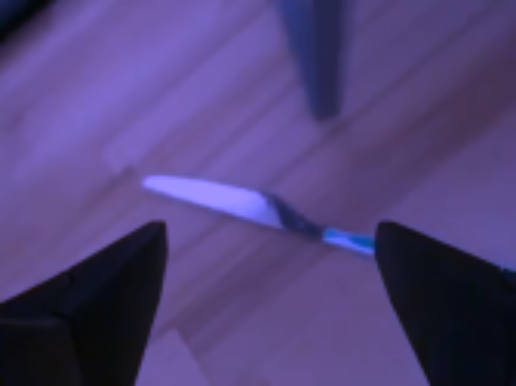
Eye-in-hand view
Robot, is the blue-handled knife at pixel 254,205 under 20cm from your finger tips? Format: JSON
{"answer": true}

